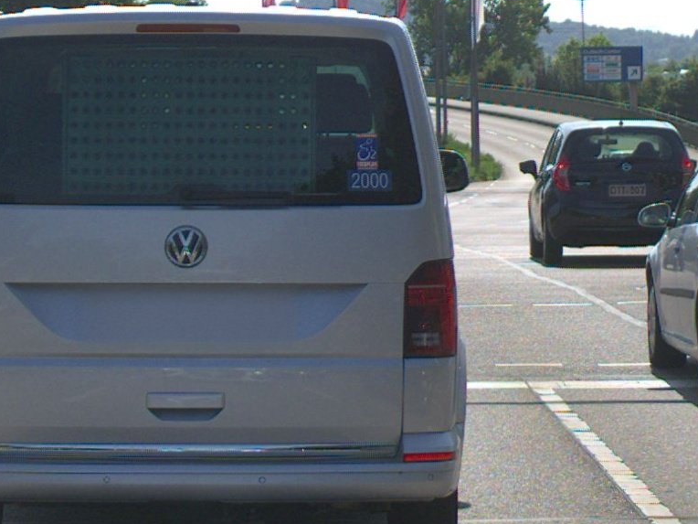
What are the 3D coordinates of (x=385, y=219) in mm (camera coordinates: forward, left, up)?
(9818, -112, 134)

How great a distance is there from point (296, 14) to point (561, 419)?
653cm

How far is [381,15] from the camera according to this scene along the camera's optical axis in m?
10.3

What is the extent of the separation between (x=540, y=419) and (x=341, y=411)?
6.57m

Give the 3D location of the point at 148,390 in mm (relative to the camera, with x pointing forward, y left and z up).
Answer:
(9793, 626, -399)

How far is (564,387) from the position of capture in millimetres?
18163

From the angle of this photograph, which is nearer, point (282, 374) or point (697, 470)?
point (282, 374)

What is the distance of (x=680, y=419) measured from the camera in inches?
640

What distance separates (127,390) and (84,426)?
0.17 metres

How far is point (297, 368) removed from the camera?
9.80m

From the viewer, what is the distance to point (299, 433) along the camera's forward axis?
9800 millimetres

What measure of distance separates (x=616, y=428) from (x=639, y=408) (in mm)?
1034

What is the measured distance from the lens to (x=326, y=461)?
9802 millimetres

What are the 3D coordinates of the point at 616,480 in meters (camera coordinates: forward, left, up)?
(13.72, -1.17, -0.95)

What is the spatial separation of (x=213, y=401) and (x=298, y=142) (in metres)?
0.86

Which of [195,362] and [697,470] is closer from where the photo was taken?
[195,362]

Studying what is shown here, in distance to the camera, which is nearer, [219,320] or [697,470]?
[219,320]

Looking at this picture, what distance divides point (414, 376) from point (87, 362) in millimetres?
1031

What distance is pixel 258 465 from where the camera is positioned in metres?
9.60

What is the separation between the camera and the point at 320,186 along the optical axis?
995 cm

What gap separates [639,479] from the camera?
13574 millimetres
